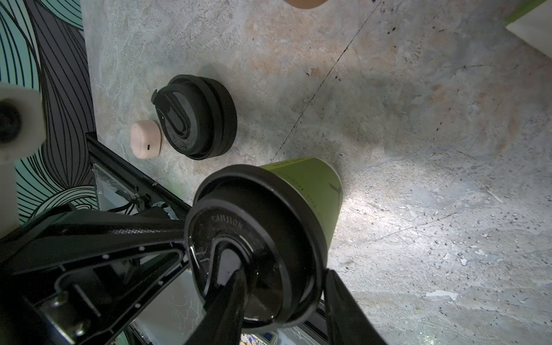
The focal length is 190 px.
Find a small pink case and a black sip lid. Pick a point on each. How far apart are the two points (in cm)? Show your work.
Small pink case: at (145, 139), depth ≈ 28.7 cm
Black sip lid: at (256, 239), depth ≈ 8.8 cm
Gap in the image plane ≈ 20.6 cm
Depth gap = 28.7 - 8.8 = 19.9 cm
Distance = sqrt(gap in the image plane^2 + depth gap^2) = sqrt(20.6^2 + 19.9^2) = 28.6 cm
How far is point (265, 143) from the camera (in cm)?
21.7
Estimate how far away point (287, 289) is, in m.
0.085
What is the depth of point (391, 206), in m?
0.169
